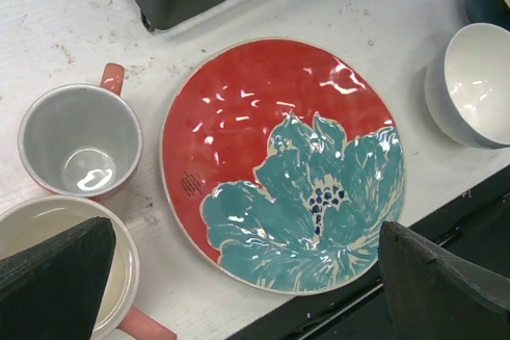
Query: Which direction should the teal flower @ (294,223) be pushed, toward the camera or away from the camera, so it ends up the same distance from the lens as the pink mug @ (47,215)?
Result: toward the camera
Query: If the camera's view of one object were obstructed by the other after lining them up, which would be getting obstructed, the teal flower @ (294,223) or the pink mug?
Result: the teal flower
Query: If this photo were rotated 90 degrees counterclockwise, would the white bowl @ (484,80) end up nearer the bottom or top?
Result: top
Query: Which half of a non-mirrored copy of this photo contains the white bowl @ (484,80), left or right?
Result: right
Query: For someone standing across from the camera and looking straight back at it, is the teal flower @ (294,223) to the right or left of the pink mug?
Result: left
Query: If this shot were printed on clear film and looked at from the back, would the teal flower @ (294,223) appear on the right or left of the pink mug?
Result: left
